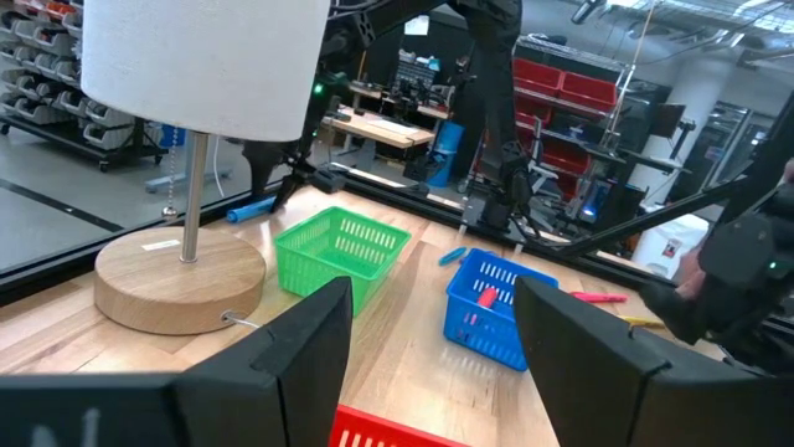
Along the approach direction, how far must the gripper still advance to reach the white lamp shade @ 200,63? Still 185 mm.
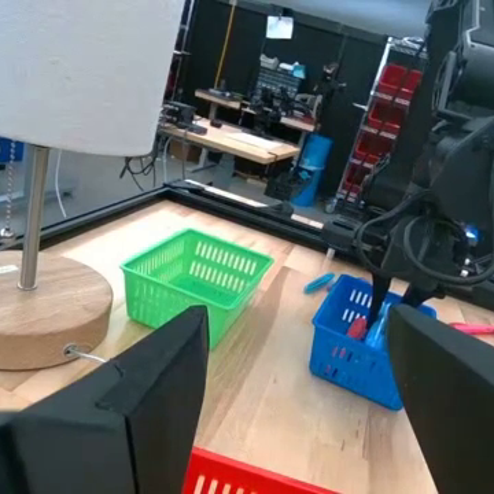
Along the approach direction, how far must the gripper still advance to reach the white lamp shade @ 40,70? Still 185 mm.
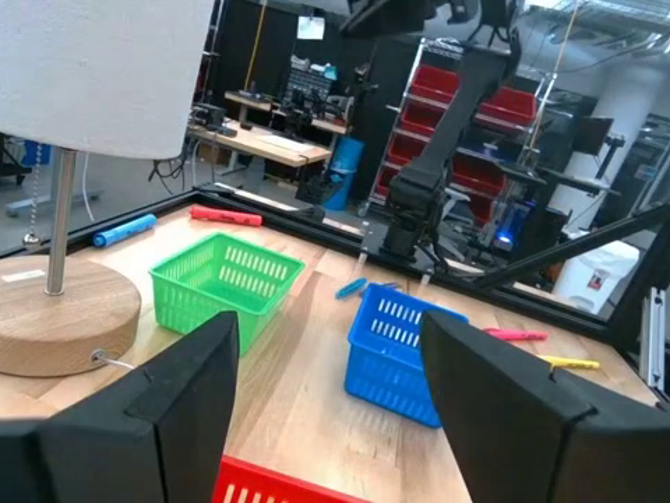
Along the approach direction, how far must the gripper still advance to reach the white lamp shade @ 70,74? Still 185 mm.
